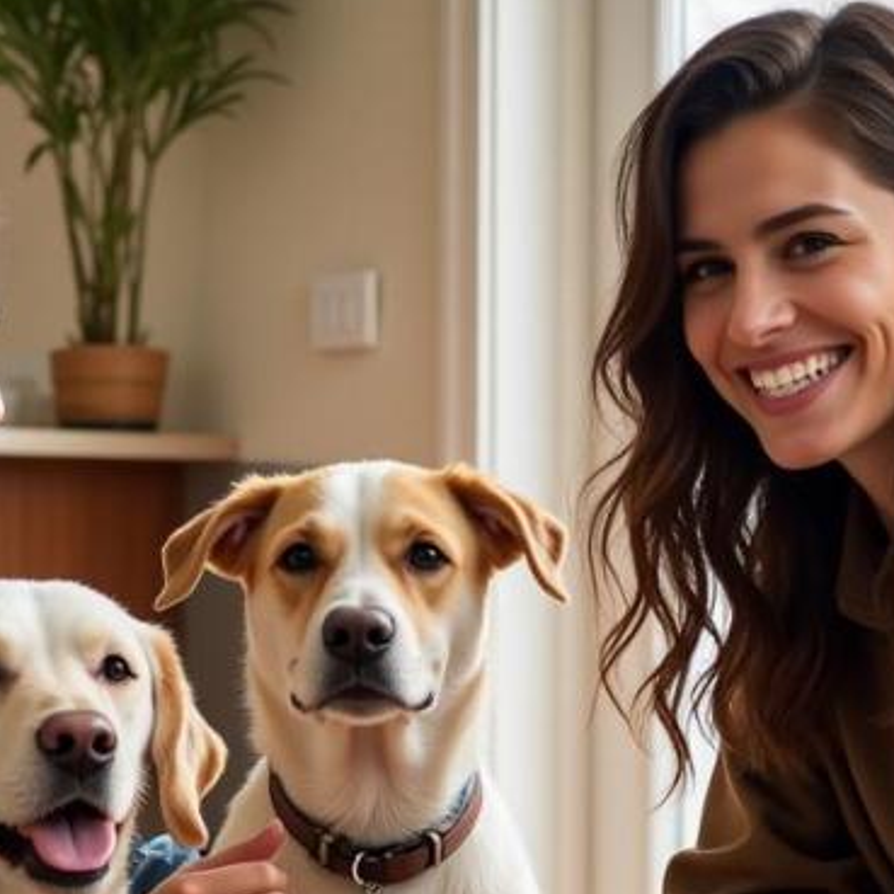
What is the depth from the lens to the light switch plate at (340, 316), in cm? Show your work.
Opposite edges: (352, 268), (352, 354)
Physical size across the view ≈ 12.4 cm
Size in pixels = 354 - 268 = 86 px
Focal length ≈ 2800 px
Distance from the camera = focal length · physical size / size in pixels = 2800 · 12.4 / 86 = 403.7 cm
